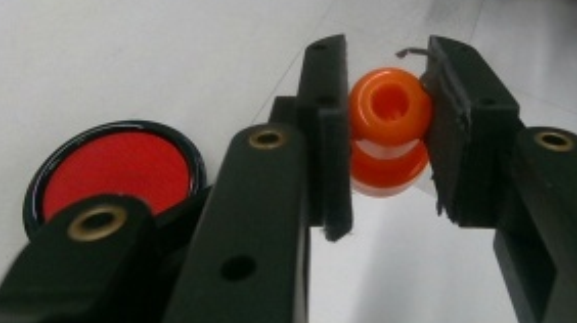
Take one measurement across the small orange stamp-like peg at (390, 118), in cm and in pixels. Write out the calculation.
True span ≈ 3.2 cm
Opposite edges: (390, 68), (390, 193)
Apparent span = 193 − 68 = 125 px
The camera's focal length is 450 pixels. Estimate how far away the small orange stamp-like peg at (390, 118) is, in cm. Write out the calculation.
Distance = focal length × true span / apparent span = 450 × 3.2 / 125 = 11.5 cm
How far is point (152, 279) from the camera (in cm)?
6.2
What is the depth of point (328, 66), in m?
0.098
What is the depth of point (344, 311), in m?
0.178
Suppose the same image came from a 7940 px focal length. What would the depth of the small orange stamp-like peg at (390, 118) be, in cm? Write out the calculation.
Distance = focal length × true span / apparent span = 7940 × 3.2 / 125 = 203.3 cm
